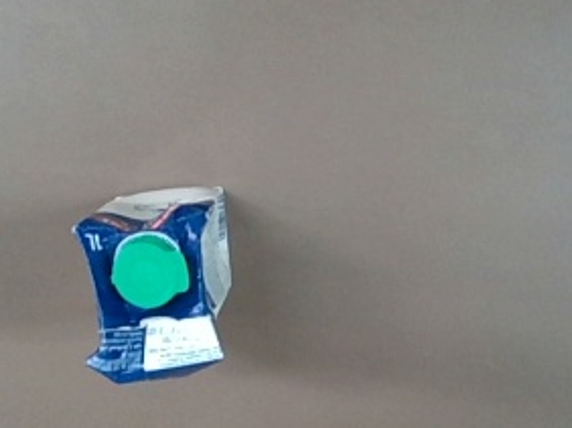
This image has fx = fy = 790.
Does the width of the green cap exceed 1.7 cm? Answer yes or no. Yes
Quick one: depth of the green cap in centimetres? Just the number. 35.0
